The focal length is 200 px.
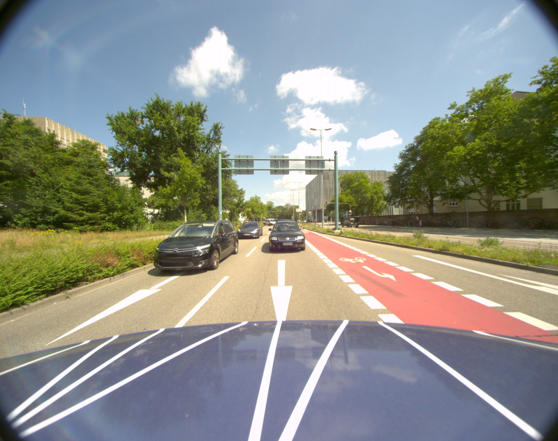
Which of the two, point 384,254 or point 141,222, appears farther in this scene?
point 141,222

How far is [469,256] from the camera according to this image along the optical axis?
652 cm

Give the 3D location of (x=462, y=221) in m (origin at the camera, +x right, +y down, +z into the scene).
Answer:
(26.11, -0.12, 28.04)

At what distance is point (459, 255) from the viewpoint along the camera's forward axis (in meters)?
6.93

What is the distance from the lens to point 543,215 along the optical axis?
20946 millimetres

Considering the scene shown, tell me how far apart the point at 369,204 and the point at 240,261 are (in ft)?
199

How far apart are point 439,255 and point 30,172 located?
107 feet

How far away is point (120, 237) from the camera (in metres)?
14.7

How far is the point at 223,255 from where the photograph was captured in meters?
7.10

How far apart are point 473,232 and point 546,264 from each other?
2009cm

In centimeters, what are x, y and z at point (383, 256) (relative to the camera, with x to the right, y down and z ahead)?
(429, 138, 810)

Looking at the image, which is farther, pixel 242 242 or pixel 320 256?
pixel 242 242

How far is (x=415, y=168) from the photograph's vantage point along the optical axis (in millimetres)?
29989

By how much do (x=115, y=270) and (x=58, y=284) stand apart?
120cm

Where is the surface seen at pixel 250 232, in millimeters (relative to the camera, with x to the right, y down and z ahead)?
(-2429, 814, 15967)

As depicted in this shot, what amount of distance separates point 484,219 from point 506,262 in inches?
1115

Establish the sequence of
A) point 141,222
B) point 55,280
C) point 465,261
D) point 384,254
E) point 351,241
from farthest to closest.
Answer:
point 141,222 → point 351,241 → point 384,254 → point 465,261 → point 55,280

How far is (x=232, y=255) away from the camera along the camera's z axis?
8.79m

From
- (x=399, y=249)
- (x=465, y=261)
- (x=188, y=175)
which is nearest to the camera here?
(x=465, y=261)

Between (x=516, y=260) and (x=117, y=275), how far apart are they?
11.2 m

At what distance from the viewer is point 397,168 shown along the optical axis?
1449 inches

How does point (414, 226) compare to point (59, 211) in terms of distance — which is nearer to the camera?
point (59, 211)

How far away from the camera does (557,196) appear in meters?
27.1
